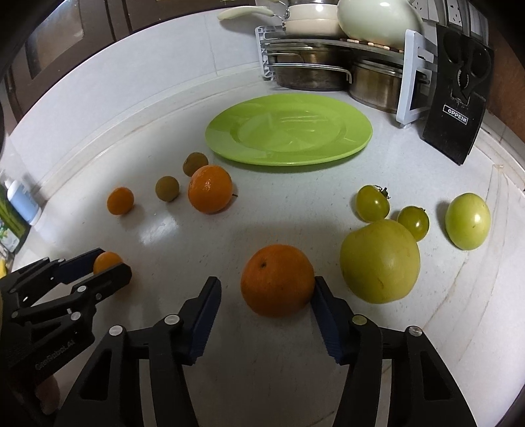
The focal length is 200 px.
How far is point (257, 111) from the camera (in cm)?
28.9
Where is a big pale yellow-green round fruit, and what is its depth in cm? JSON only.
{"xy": [380, 261], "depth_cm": 8.8}
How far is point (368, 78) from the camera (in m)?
0.26
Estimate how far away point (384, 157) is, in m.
0.20
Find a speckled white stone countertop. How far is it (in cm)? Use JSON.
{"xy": [279, 378], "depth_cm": 9.4}
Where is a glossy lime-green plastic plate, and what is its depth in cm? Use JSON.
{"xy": [289, 130], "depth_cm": 24.5}
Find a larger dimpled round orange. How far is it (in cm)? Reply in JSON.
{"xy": [277, 280], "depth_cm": 9.7}
